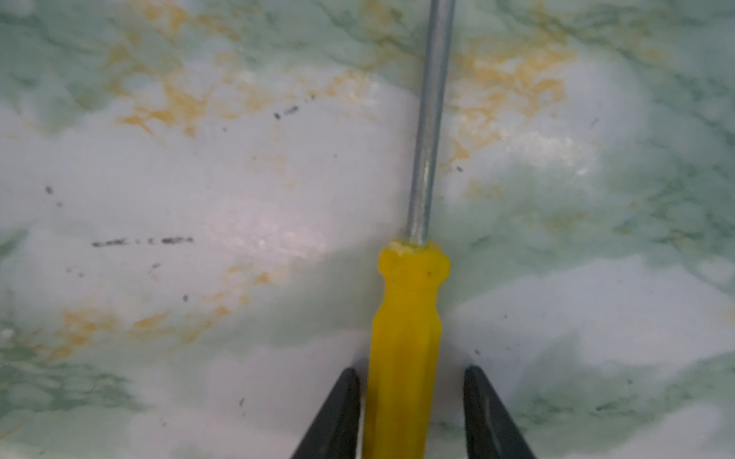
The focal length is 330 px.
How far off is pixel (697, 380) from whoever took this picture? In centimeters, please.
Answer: Roughly 9.0 cm from the viewpoint.
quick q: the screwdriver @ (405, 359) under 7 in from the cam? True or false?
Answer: true
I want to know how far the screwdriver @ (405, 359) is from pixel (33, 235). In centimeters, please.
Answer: It comes to 10.5 cm.
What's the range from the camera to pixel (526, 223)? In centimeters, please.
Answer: Approximately 8.2 cm.
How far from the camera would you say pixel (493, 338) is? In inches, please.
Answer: I'd say 3.7 in.
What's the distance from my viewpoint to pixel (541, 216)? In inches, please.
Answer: It's 3.2 in away.
